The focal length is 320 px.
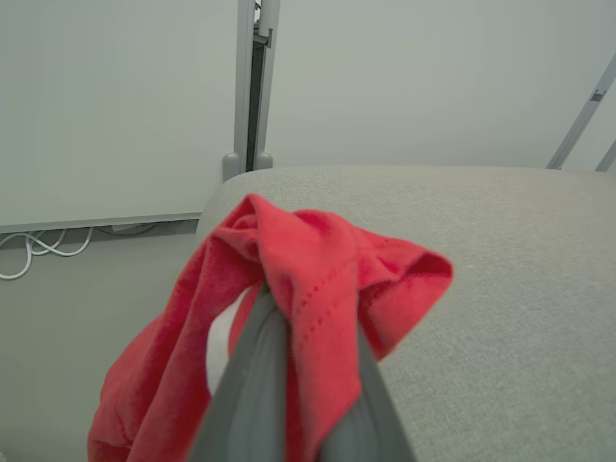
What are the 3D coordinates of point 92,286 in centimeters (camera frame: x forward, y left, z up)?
(66.2, 46.4, -11.9)

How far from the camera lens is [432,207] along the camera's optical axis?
0.38 meters

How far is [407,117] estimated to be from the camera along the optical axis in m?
0.82

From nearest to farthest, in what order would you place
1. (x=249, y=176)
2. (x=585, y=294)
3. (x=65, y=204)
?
1. (x=585, y=294)
2. (x=249, y=176)
3. (x=65, y=204)

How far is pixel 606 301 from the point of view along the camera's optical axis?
289 mm

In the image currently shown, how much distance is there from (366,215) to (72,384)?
1.797 ft

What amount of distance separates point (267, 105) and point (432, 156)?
0.53m

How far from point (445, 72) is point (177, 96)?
64.0 centimetres

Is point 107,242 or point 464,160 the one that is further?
point 464,160

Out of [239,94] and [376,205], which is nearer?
[376,205]

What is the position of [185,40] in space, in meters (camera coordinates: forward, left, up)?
(0.565, 0.227, 0.352)

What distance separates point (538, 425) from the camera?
0.19 m

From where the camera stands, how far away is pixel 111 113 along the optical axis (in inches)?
23.45

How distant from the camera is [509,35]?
766 mm

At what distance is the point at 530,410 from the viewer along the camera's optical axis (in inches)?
7.64

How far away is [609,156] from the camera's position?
3.370 ft

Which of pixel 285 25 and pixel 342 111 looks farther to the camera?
pixel 342 111

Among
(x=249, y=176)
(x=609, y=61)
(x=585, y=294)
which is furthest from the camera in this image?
(x=609, y=61)

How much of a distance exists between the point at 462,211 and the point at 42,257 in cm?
86.8

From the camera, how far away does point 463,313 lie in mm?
250

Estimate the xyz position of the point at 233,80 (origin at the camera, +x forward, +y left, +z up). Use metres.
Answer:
(0.637, 0.154, 0.310)

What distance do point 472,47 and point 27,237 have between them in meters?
1.17

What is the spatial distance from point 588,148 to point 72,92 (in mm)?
1514
